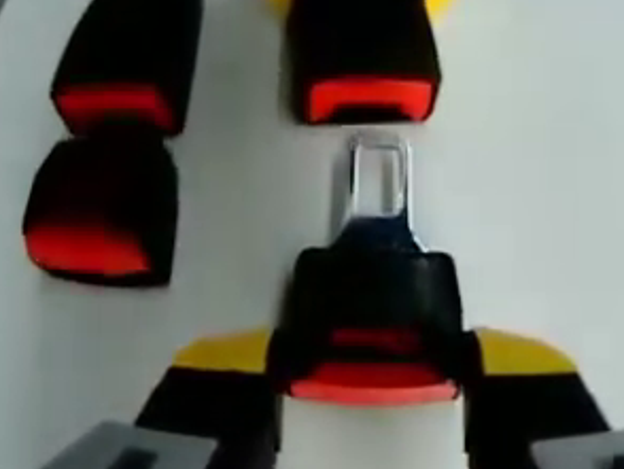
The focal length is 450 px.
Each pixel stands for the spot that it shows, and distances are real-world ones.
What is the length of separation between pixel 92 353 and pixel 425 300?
0.12 m

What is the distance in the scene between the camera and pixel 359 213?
15.7 cm

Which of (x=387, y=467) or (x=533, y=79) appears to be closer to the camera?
(x=387, y=467)

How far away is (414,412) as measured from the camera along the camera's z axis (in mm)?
139

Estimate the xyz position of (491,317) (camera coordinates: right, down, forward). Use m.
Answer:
(0.061, 0.031, 0.146)

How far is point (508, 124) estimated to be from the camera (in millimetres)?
165

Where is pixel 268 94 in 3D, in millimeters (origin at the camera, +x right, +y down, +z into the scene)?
(-18, -55, 171)

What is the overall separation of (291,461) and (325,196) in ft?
0.31

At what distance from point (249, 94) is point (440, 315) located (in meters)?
0.11

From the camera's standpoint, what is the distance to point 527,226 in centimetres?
15.4

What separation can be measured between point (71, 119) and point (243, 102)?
6.9cm

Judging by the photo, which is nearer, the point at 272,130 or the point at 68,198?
the point at 68,198

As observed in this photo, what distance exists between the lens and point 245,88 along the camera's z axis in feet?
0.56

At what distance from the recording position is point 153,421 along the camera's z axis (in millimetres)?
75

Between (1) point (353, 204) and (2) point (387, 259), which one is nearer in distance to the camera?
(2) point (387, 259)

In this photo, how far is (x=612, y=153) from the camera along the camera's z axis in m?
0.16

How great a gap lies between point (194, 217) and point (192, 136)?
0.107 feet

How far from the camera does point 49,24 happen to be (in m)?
0.19

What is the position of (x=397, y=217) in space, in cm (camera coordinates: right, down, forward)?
(2.8, -0.5, 14.6)

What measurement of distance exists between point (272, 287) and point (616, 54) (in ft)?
0.64

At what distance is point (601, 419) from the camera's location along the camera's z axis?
0.07 m
